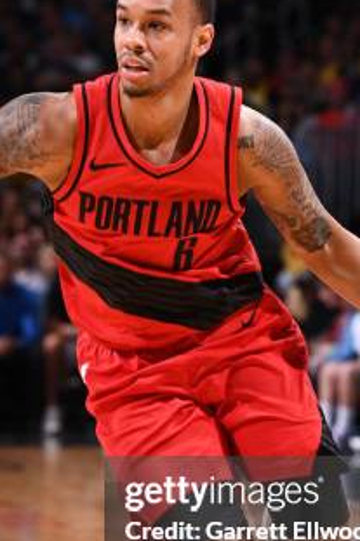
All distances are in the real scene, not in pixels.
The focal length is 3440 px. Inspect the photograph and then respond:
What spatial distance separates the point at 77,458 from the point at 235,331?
13.7m

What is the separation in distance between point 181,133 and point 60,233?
1.31ft

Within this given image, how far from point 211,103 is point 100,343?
0.67 metres

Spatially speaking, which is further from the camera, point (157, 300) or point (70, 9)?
point (70, 9)

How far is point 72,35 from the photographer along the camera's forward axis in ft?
104

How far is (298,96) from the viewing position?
2958cm

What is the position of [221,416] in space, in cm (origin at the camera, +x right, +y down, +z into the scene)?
(10, 36, 852)

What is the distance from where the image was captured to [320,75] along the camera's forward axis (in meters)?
30.5

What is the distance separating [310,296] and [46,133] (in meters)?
16.0

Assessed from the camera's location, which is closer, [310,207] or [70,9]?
[310,207]

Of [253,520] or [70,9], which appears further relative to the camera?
[70,9]

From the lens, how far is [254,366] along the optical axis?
336 inches

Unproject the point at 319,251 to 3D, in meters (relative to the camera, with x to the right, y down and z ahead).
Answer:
(0.35, -0.05, 8.70)

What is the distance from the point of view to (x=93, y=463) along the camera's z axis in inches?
857

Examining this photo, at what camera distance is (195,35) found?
8488 mm

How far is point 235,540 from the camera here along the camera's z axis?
806 cm

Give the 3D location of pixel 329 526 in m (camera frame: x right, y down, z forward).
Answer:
(0.36, 0.62, 8.29)

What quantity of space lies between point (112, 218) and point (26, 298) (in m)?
16.6

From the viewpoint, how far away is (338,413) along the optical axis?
71.4 ft

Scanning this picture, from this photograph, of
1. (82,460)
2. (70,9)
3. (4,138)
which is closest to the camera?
(4,138)

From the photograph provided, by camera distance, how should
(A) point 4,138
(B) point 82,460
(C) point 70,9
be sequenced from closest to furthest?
1. (A) point 4,138
2. (B) point 82,460
3. (C) point 70,9

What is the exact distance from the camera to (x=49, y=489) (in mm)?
19186

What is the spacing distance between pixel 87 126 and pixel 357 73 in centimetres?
2191
